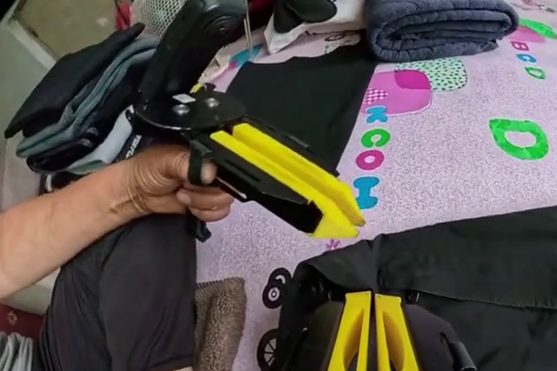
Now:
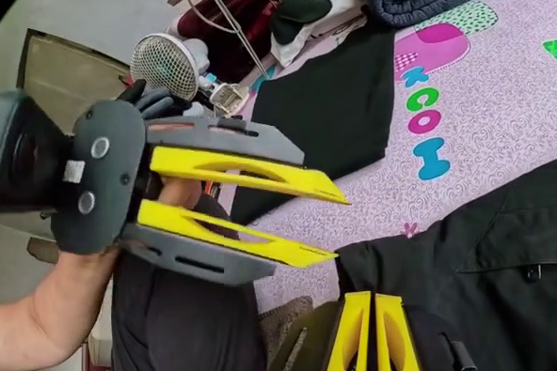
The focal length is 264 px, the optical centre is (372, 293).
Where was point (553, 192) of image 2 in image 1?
[443, 244]
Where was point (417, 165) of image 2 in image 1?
[352, 195]
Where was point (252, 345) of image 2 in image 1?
[188, 310]
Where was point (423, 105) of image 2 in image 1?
[374, 144]
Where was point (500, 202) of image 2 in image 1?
[402, 242]
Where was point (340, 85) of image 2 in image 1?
[312, 98]
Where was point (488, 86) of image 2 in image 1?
[429, 145]
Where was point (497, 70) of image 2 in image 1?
[441, 133]
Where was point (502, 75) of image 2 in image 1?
[444, 139]
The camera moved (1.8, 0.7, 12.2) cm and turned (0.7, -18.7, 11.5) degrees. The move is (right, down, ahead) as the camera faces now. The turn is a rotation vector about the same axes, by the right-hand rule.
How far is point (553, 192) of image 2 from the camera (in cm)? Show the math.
In image 1: (443, 244)
Lens distortion: too large to triangulate
Estimated depth ~ 27.4 cm
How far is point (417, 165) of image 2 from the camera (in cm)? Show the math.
In image 1: (352, 195)
Lens distortion: too large to triangulate
Estimated depth ~ 41.4 cm
